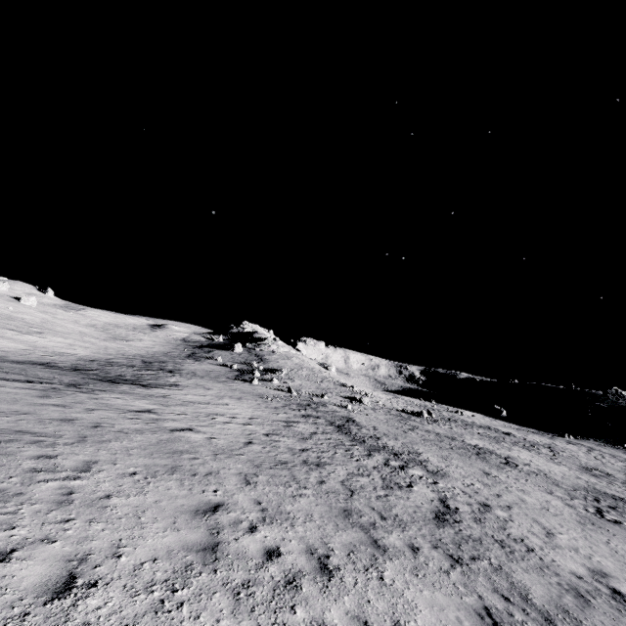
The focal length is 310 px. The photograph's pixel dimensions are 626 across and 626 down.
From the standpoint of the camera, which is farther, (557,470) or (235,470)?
(557,470)

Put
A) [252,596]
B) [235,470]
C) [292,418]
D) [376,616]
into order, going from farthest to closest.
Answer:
[292,418] → [235,470] → [376,616] → [252,596]

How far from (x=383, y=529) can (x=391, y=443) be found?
56.0 ft

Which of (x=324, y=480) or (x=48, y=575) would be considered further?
(x=324, y=480)

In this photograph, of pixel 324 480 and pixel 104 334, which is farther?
pixel 104 334

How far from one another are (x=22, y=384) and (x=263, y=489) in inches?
535

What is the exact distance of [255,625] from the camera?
412 centimetres

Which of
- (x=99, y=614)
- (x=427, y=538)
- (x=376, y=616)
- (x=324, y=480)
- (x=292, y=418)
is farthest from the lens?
(x=292, y=418)

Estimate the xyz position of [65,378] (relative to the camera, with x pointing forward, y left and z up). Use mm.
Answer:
(20609, 16326, -4283)

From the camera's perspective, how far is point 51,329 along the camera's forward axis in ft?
196

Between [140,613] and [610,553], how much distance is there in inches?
632

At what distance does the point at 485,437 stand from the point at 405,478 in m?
38.3

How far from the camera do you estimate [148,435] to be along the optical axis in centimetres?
1159

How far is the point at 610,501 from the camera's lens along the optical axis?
21.0 m

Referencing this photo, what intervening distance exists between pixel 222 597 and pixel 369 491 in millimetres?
8513

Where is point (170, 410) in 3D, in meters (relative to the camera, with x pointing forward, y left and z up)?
(17.48, 7.95, -5.44)

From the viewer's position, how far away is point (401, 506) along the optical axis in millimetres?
11055

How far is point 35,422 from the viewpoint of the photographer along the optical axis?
31.9 ft

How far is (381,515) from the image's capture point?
9688 mm

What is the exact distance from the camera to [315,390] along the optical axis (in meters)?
59.9

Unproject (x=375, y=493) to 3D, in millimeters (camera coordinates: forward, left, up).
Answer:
(11734, -2329, -6766)

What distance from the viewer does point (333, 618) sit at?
183 inches

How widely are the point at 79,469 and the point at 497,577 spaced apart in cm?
1018
